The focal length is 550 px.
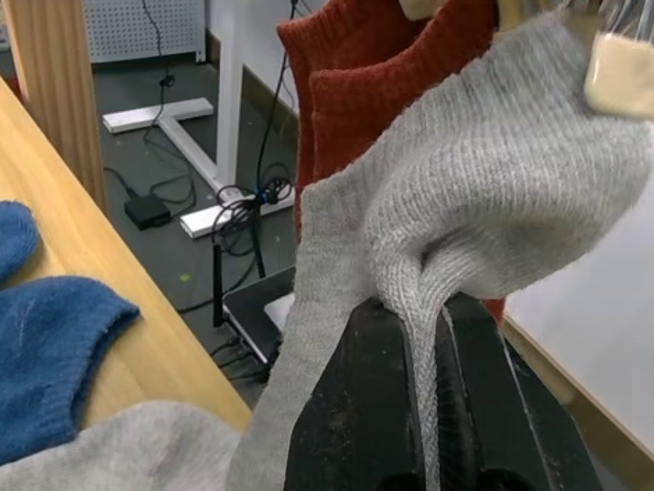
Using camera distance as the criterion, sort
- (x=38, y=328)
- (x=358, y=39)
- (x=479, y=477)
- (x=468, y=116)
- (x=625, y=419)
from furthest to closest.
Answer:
(x=625, y=419) → (x=38, y=328) → (x=358, y=39) → (x=468, y=116) → (x=479, y=477)

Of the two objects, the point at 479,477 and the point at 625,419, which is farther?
the point at 625,419

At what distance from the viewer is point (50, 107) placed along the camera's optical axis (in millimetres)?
446

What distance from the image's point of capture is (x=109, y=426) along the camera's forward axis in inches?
9.48

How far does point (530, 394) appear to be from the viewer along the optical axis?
0.07 m

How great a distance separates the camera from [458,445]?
0.217ft

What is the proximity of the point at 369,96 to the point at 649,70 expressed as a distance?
2.42 inches

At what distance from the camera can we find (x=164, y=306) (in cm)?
30.0

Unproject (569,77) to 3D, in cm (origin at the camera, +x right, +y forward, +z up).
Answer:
(3.4, 7.4, 2.4)

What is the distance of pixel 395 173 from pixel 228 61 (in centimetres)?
110.5

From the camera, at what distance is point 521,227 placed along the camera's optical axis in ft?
0.27

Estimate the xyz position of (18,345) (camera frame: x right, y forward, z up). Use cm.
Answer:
(-14.3, 26.0, -4.7)

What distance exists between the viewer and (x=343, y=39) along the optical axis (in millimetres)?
142

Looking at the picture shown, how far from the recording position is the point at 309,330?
121 mm

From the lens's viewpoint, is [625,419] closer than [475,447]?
No

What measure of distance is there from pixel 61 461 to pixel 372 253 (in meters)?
0.20

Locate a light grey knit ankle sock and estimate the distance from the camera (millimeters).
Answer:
[504, 214], 79 millimeters
